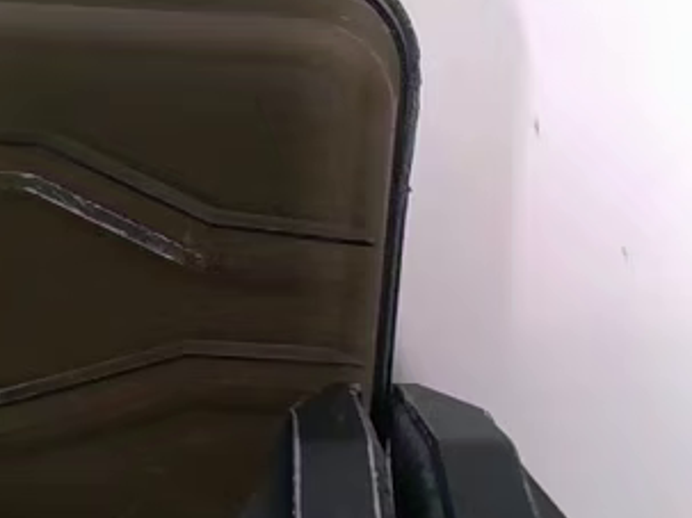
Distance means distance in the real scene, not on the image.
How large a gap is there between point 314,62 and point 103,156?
2.7cm

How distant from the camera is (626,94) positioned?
0.120m

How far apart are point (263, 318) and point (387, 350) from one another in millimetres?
14

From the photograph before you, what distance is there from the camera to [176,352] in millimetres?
101

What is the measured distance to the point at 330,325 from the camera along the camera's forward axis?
101 millimetres

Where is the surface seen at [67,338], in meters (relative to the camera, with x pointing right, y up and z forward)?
(-0.032, -0.009, 0.102)

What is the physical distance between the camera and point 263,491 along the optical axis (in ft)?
0.228

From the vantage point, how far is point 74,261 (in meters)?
0.104

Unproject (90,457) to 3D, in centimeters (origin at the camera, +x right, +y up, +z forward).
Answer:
(-2.9, -2.2, 9.9)

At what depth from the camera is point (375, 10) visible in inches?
4.30

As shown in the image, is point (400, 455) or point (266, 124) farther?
point (266, 124)

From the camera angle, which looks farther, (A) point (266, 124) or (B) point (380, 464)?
(A) point (266, 124)

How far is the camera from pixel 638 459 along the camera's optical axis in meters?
0.106

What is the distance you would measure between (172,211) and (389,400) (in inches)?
1.36

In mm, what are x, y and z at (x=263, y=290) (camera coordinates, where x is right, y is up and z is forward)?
(-9, -4, 103)

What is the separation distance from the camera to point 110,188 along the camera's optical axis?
4.18 inches

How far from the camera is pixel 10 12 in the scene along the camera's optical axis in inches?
4.40

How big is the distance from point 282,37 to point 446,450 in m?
0.057

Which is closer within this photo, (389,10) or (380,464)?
(380,464)

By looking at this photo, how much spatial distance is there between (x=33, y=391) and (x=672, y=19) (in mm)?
93
